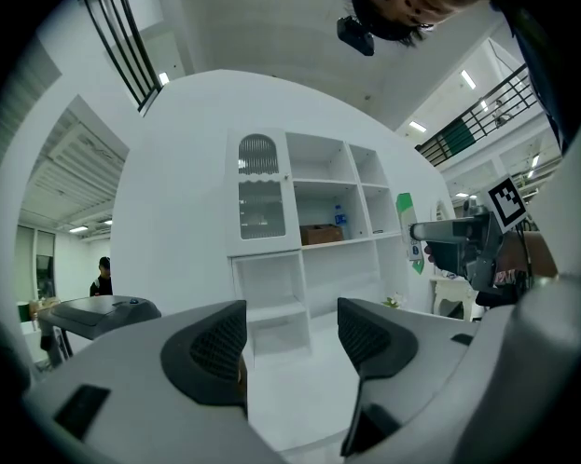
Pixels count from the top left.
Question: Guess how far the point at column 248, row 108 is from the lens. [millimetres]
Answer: It's 1055 millimetres away.

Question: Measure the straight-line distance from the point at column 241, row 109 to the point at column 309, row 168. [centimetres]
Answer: My estimate is 92.2 centimetres.

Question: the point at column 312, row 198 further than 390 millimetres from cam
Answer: Yes.

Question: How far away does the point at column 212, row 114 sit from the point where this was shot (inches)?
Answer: Estimated at 39.3 inches.

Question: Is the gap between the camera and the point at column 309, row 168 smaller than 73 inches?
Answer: Yes.

